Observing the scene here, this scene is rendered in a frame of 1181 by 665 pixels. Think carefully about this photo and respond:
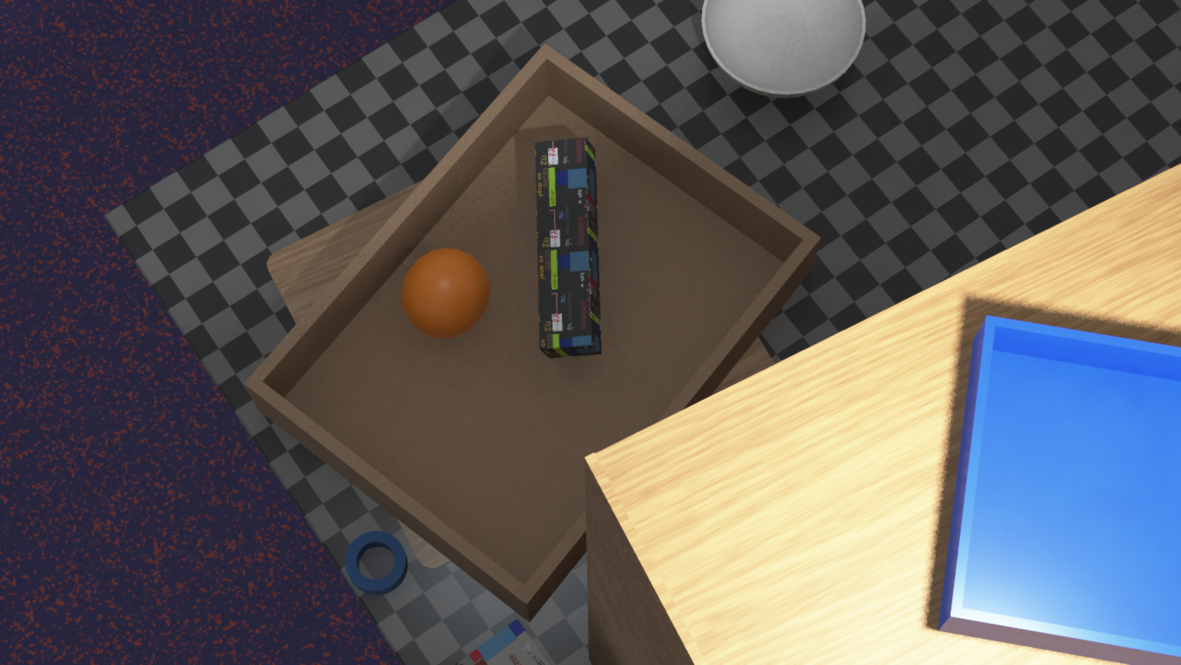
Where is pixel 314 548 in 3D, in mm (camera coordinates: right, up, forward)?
(-340, -265, 2418)

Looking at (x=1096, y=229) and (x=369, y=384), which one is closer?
(x=1096, y=229)

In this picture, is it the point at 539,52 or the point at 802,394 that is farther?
the point at 539,52

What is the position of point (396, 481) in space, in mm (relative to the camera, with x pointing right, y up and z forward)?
(-166, -127, 1673)

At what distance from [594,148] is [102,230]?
3.319ft

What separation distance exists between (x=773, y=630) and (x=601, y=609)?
33.6cm

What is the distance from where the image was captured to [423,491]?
5.480ft

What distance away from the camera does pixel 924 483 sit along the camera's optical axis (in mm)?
1048

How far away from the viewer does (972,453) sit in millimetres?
1013

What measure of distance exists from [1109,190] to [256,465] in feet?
3.801

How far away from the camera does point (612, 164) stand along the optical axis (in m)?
1.771

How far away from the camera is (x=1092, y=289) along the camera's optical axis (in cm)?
108.4

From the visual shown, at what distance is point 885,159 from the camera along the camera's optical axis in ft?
5.823

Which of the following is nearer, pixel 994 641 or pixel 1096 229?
pixel 994 641

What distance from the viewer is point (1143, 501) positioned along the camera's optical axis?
1.041m

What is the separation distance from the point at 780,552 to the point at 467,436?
68.3 cm

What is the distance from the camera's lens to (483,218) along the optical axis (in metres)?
1.754

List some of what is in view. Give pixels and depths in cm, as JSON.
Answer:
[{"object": "box", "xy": [568, 248], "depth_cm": 168.0}]
